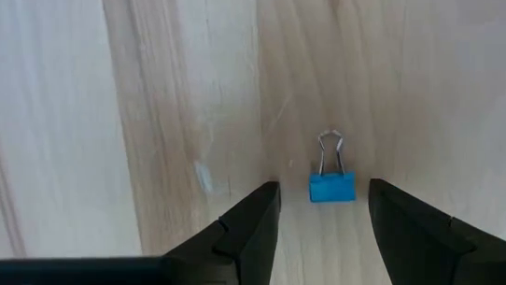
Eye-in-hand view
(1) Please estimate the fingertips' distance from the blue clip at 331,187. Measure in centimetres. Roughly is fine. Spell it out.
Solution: One centimetre.
